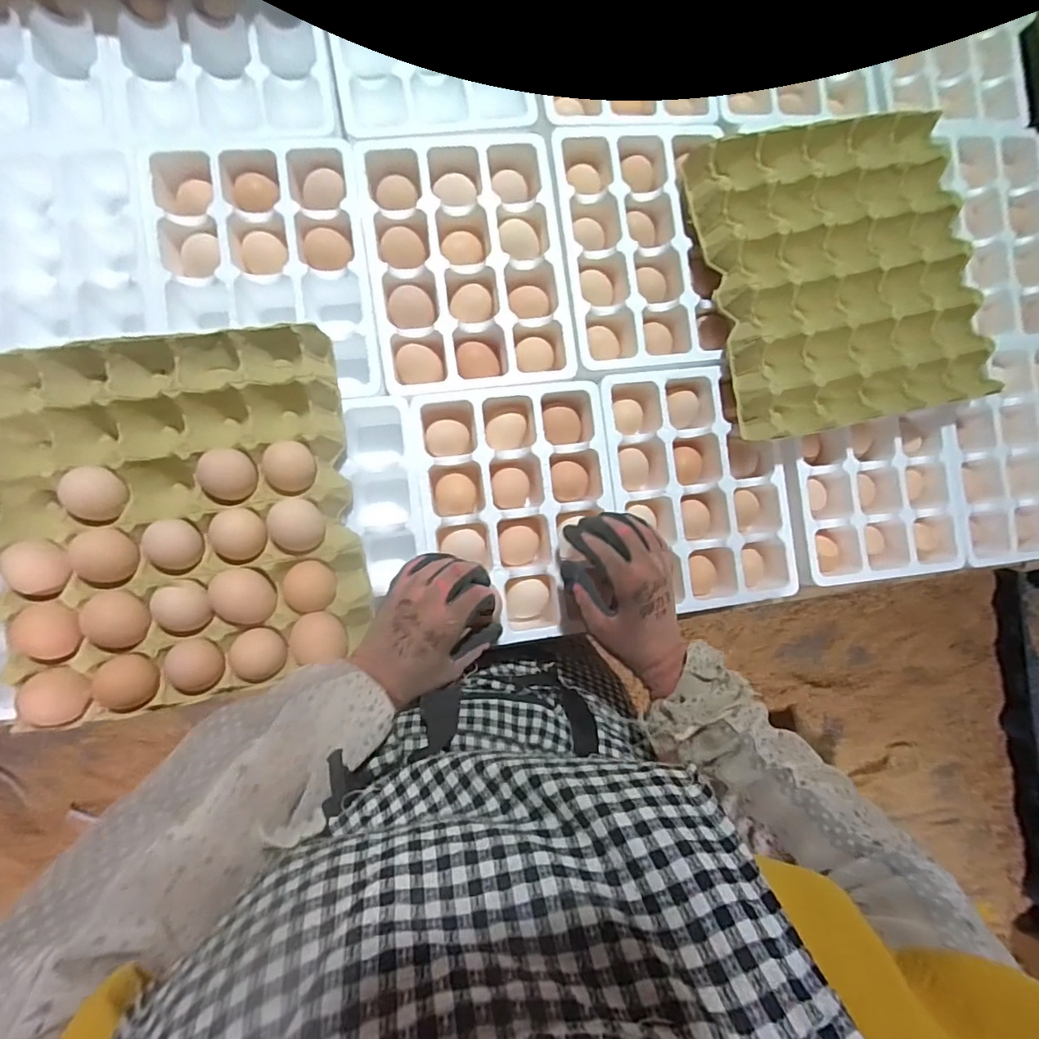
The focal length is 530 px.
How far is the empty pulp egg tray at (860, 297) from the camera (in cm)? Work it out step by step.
Opposite edges: (802, 124), (871, 421)
True span: about 31.2 cm
Apparent span = sqrt((871 - 802)^2 + (421 - 124)^2) = 305 px
Distance = focal length * true span / apparent span = 530 * 31.2 / 305 = 54.2 cm
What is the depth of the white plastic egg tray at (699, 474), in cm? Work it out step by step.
Opposite edges: (680, 370), (715, 609)
True span: about 25.2 cm
Apparent span = sqrt((715 - 680)^2 + (609 - 370)^2) = 242 px
Distance = focal length * true span / apparent span = 530 * 25.2 / 242 = 55.2 cm
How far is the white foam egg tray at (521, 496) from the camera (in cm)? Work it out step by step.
Opposite edges: (509, 387), (509, 640)
True span: about 25.3 cm
Apparent span = 640 - 387 = 253 px
Distance = focal length * true span / apparent span = 530 * 25.3 / 253 = 53.0 cm
